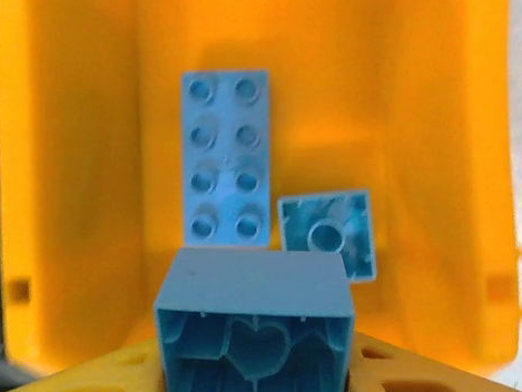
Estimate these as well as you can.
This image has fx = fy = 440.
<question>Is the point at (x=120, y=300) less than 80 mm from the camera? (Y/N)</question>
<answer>N</answer>
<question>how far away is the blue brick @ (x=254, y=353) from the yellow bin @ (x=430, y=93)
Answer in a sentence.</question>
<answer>It's about 87 mm.</answer>
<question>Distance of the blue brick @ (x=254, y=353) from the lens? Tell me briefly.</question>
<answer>About 73 mm from the camera.</answer>
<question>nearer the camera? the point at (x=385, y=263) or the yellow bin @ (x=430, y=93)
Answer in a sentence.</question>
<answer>It looks like the yellow bin @ (x=430, y=93) is nearer.</answer>
